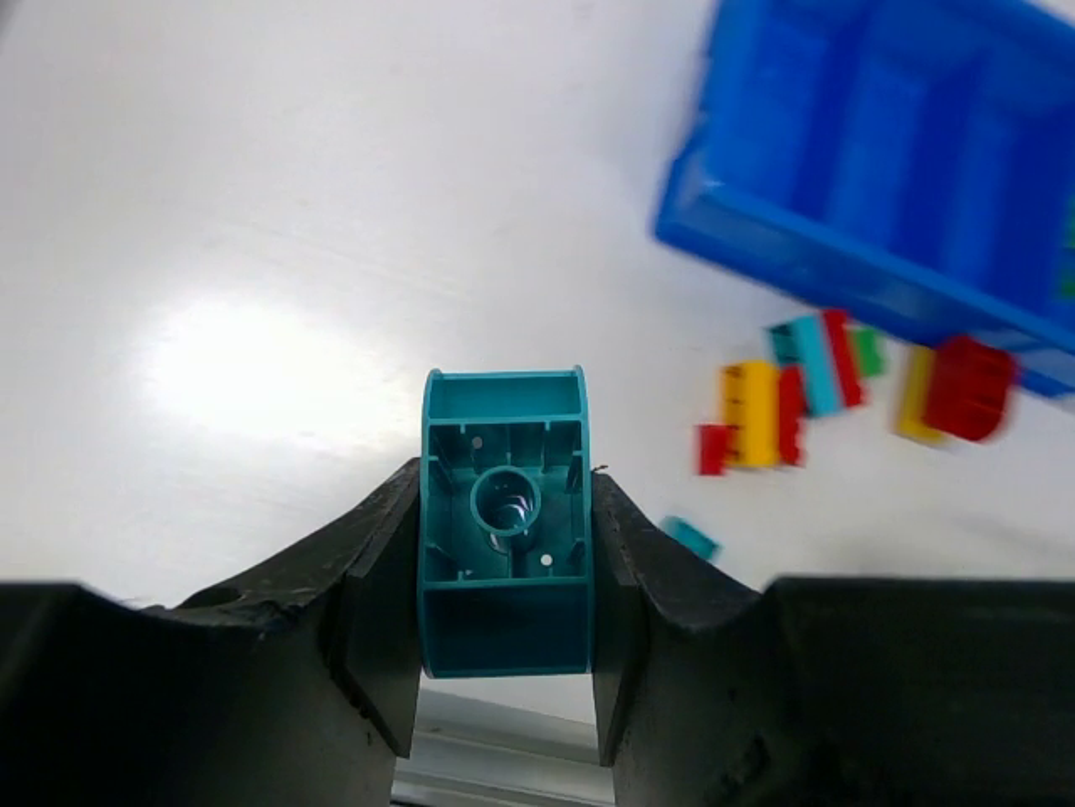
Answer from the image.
1. If you pull the yellow brick at (748,385) toward the centre of the photo, on which side of it are you, right or left?
left
2. If a reach ended at the curved teal block at (506,559) instead of the yellow brick at (748,385), which way must the arm go to fix it, left or right?
right
3. If pixel size alone were used to judge real size, would that method underestimate or overestimate the curved teal block at (506,559) relative to the yellow brick at (748,385)?
overestimate
